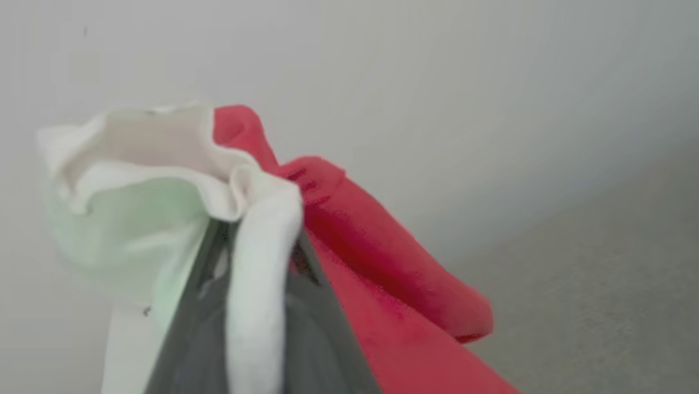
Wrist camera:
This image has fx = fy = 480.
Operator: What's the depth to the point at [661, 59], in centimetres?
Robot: Approximately 67.8cm.
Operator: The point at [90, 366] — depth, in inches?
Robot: About 22.2in from the camera.
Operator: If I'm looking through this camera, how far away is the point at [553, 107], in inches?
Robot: Looks like 25.4in.
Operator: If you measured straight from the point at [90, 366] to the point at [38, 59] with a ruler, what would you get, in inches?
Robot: They're about 15.4in apart.
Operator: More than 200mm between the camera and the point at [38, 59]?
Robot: Yes.
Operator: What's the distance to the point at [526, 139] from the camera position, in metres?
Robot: It's about 0.654m away.
